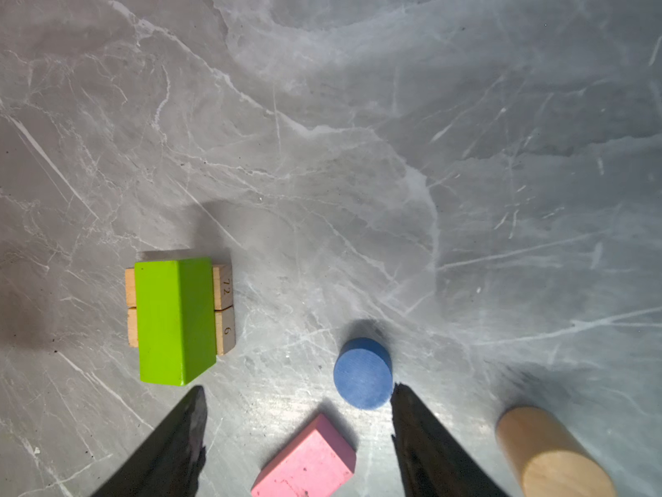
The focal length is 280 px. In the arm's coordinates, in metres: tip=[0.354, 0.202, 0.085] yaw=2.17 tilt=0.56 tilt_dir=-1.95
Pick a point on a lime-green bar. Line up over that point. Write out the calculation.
Lime-green bar: pixel (172, 283)
Going straight down, the gripper lands at: (337, 332)
Error right in the picture ≈ -0.077 m
Error up in the picture ≈ 0.029 m
Picture right, in the arm's axes = (cos(yaw), sin(yaw)) = (cos(2.17), sin(2.17)) = (-0.564, 0.826)
Picture up, in the arm's axes = (-sin(yaw), cos(yaw)) = (-0.826, -0.564)
Move = error right * picture right + error up * picture up = -0.077 * (-0.564, 0.826) + 0.029 * (-0.826, -0.564) = (0.019, -0.080) m
Target = tip + move = (0.354, 0.202) + (0.019, -0.080) = (0.373, 0.122) m
Distance to move = sqrt(0.019^2 + (-0.080)^2) = 0.082 m
Lined up already (within 0.02 m)? 0.082 >= 0.02, so no
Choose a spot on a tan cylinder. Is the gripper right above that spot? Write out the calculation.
Tan cylinder: pixel (552, 464)
Going straight down, the gripper lands at: (337, 332)
Error right in the picture ≈ 0.089 m
Error up in the picture ≈ -0.031 m
Picture right, in the arm's axes = (cos(yaw), sin(yaw)) = (cos(2.17), sin(2.17)) = (-0.564, 0.826)
Picture up, in the arm's axes = (-sin(yaw), cos(yaw)) = (-0.826, -0.564)
Move = error right * picture right + error up * picture up = 0.089 * (-0.564, 0.826) + (-0.031) * (-0.826, -0.564) = (-0.025, 0.091) m
Target = tip + move = (0.354, 0.202) + (-0.025, 0.091) = (0.329, 0.293) m
Distance to move = sqrt((-0.025)^2 + 0.091^2) = 0.094 m
Lined up (within 0.02 m)? 0.094 >= 0.02, so no
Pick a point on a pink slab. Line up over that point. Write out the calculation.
Pink slab: pixel (313, 466)
Going straight down, the gripper lands at: (337, 332)
Error right in the picture ≈ -0.011 m
Error up in the picture ≈ -0.066 m
Picture right, in the arm's axes = (cos(yaw), sin(yaw)) = (cos(2.17), sin(2.17)) = (-0.564, 0.826)
Picture up, in the arm's axes = (-sin(yaw), cos(yaw)) = (-0.826, -0.564)
Move = error right * picture right + error up * picture up = -0.011 * (-0.564, 0.826) + (-0.066) * (-0.826, -0.564) = (0.061, 0.028) m
Target = tip + move = (0.354, 0.202) + (0.061, 0.028) = (0.415, 0.230) m
Distance to move = sqrt(0.061^2 + 0.028^2) = 0.067 m
Lined up already (within 0.02 m)? 0.067 >= 0.02, so no
